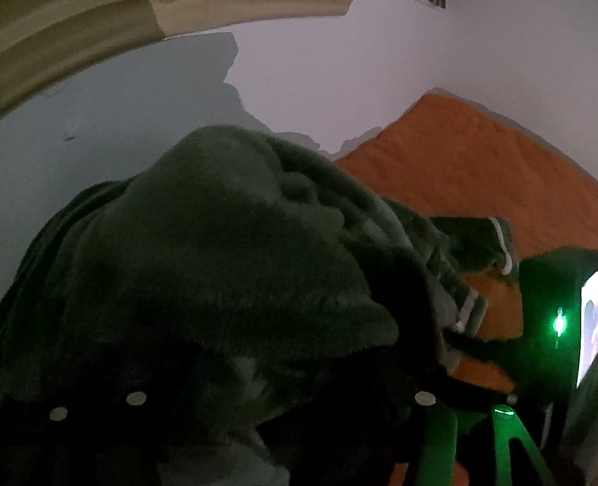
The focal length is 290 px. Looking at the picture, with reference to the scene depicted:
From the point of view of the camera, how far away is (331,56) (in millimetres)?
472

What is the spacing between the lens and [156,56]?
0.245 m

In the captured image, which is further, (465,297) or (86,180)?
(465,297)

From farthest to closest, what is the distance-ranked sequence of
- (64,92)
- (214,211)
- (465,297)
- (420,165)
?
1. (420,165)
2. (465,297)
3. (64,92)
4. (214,211)

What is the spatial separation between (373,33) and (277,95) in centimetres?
35.0

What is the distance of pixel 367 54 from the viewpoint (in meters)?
0.555

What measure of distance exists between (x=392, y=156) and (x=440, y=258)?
0.383 m

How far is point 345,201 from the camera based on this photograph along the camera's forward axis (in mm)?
250

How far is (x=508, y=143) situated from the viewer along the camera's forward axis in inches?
28.97

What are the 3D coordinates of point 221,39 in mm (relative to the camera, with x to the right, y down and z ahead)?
(-94, -267, 295)

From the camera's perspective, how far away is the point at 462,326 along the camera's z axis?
31.8 cm

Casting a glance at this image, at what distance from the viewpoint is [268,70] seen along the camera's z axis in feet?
1.263

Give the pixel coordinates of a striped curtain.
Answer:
(49,20)

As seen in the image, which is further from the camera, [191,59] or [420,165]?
[420,165]

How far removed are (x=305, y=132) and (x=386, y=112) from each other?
14.97 inches

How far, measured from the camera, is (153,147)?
307 millimetres

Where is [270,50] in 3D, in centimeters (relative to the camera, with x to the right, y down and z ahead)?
(-3.8, -29.4, 36.4)

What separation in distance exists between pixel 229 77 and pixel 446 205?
0.464m
